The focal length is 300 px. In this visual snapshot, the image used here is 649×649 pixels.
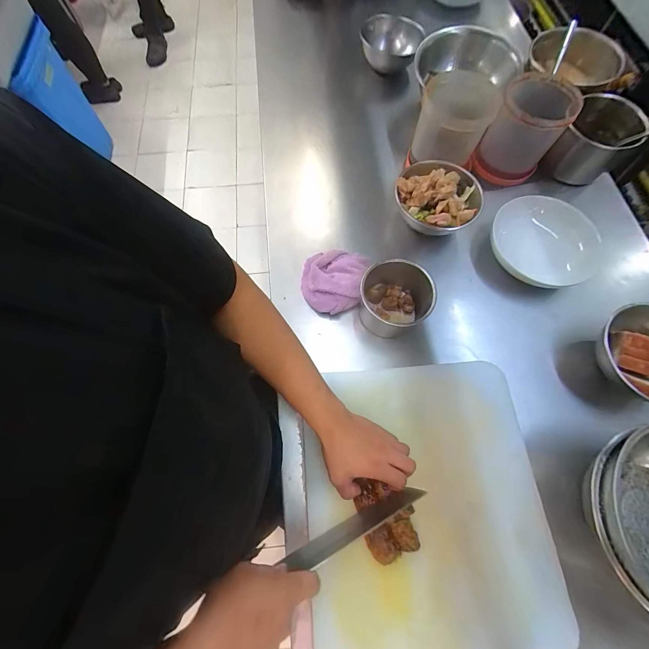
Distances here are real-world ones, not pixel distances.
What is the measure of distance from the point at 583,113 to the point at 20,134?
0.969 m

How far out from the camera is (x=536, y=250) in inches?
23.06

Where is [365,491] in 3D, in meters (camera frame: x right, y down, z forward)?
(0.059, 0.241, 0.433)

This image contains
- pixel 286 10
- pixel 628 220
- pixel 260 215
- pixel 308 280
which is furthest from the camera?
pixel 260 215

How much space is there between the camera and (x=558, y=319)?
56.6cm

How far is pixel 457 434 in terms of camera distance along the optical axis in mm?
472

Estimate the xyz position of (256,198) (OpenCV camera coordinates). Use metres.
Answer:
(-0.398, -0.739, 1.753)

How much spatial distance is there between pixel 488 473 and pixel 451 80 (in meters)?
0.727

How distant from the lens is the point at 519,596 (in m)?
0.392

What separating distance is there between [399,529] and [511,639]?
17.3 centimetres

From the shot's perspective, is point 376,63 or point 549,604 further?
point 376,63

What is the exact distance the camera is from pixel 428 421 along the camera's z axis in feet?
1.588

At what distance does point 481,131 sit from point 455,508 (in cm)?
65.3

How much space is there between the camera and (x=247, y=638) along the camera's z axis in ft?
0.809

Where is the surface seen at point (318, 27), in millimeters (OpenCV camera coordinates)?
(-21, -992, 1002)

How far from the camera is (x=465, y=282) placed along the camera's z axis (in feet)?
1.991

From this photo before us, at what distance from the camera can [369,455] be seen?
39.6 cm

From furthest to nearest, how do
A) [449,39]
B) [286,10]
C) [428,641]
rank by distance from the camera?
[286,10] > [449,39] > [428,641]

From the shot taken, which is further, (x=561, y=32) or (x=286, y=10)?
(x=286, y=10)

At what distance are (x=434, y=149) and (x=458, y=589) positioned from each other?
771mm

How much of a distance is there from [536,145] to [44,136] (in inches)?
35.08

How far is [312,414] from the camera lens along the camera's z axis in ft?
1.313

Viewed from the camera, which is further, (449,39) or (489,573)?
(449,39)
